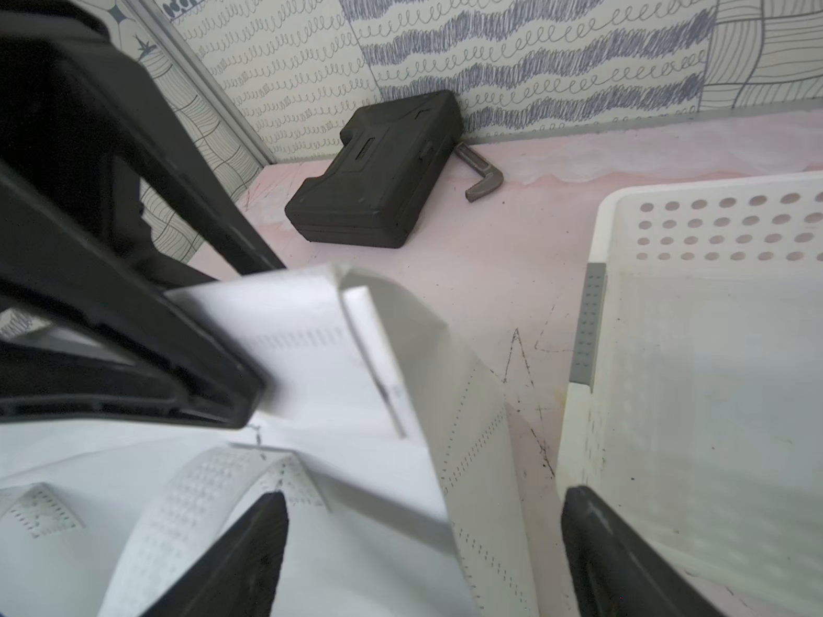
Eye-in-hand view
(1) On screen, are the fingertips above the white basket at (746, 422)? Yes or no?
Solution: No
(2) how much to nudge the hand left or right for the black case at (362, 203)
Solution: Left: 7.5 centimetres
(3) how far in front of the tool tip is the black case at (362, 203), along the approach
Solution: Around 36.4 centimetres
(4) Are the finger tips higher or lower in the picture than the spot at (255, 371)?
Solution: Lower
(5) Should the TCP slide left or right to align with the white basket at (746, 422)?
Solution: Right
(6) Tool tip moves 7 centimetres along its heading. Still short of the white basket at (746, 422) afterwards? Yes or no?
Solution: Yes
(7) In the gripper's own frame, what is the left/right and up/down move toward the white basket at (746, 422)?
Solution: Right: 20.3 centimetres, down: 7.2 centimetres
